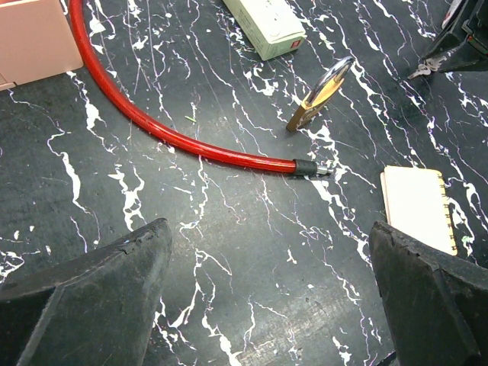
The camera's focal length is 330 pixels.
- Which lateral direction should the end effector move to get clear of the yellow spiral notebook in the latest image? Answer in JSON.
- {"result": "left"}
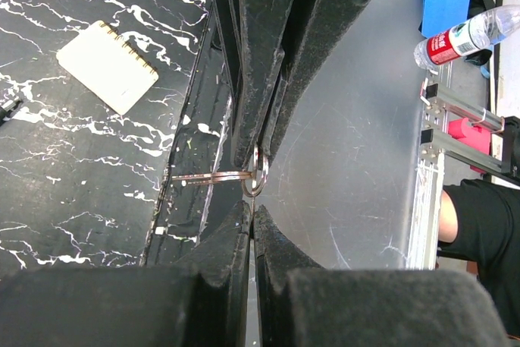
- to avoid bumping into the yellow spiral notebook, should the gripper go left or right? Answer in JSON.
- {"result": "right"}
